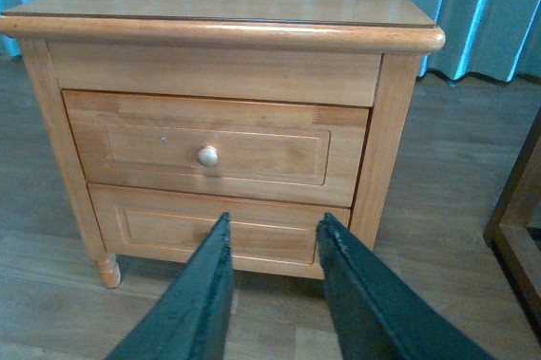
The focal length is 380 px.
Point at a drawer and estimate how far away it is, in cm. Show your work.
Pixel: (281, 151)
Edge pixels: (75, 140), (360, 157)
Size in pixels = √((360 - 75)² + (157 - 140)²) = 286 px
Real size ≈ 37.1 cm
Distance from the camera = focal length × real size / size in pixels = 380 × 37.1 / 286 = 49.3 cm
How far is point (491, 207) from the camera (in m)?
0.853
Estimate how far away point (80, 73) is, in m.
0.455
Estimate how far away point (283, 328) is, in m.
0.622
